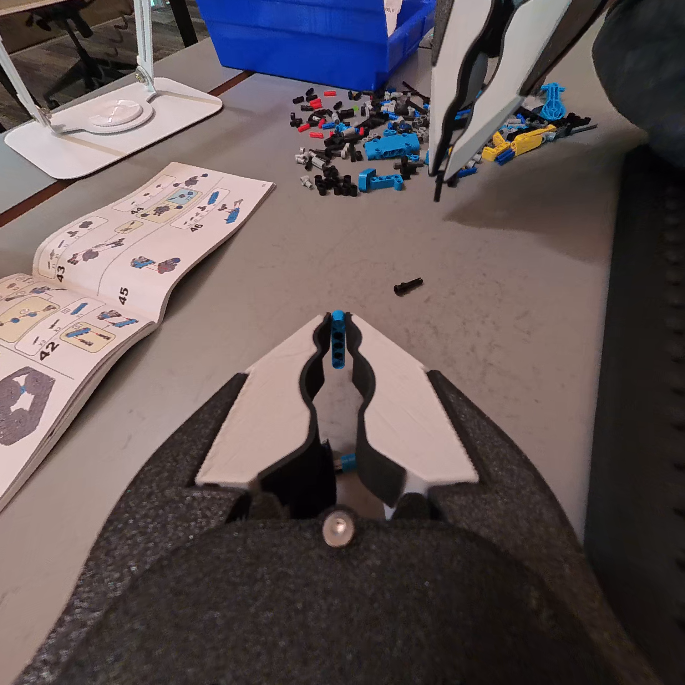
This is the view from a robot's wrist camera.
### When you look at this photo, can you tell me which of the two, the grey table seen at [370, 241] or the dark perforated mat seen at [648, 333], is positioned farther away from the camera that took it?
The grey table

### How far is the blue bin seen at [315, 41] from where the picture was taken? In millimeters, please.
373 millimeters

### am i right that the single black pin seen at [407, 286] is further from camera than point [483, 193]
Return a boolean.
False

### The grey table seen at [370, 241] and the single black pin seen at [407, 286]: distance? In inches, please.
2.4 inches

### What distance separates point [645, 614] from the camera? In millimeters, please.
114 millimeters

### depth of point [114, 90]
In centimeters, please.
41.6 centimeters

